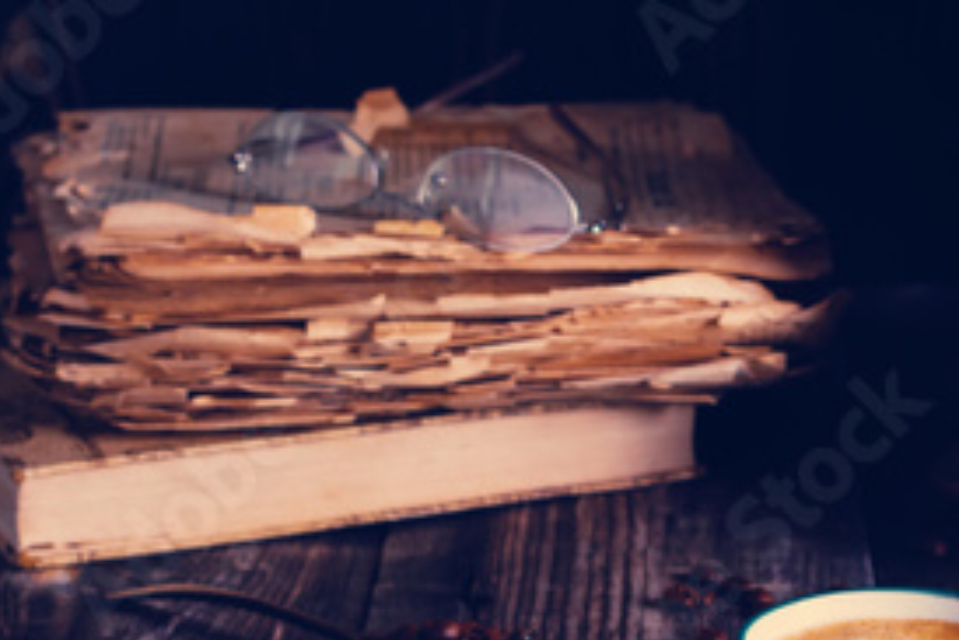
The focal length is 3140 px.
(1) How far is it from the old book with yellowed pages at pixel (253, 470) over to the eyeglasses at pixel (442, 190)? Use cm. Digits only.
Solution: 12.0
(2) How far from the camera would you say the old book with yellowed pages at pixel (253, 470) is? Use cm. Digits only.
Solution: 105.3
